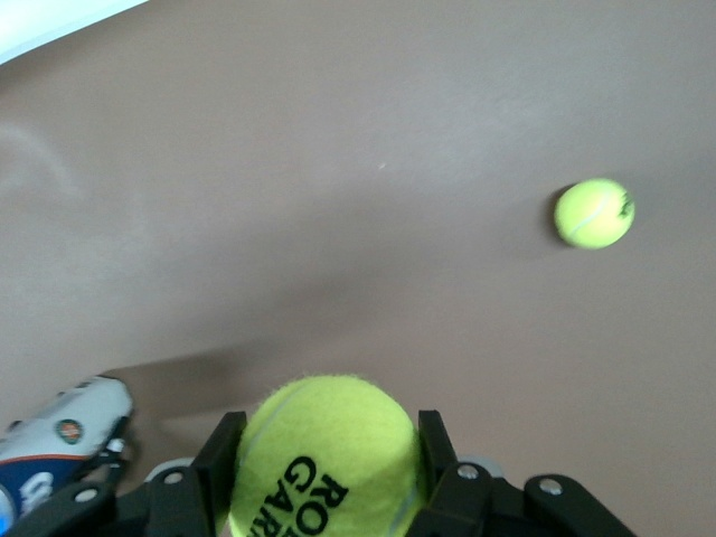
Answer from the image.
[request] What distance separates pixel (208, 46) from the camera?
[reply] 46.0 centimeters
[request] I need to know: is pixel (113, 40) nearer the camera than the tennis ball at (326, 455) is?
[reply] No
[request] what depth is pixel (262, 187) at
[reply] 48.6 centimeters
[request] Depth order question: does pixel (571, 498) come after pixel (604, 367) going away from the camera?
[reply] No
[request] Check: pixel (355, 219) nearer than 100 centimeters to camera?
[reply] Yes
